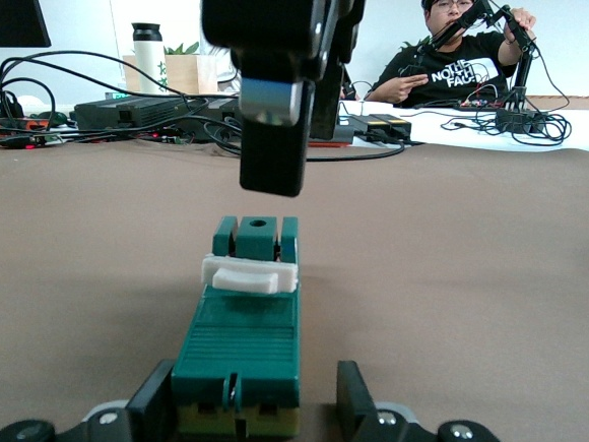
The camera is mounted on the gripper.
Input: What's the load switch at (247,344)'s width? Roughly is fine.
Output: Somewhere near 4 centimetres.
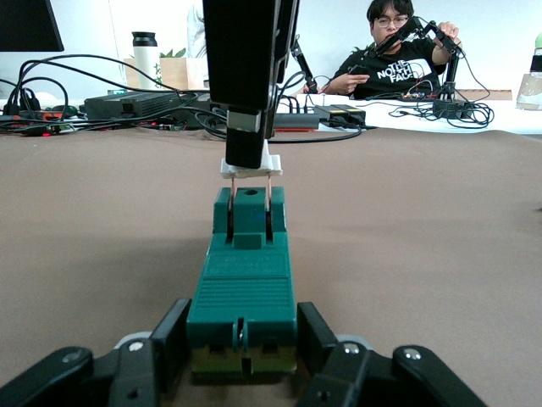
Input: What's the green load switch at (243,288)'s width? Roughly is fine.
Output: Somewhere near 4 centimetres.
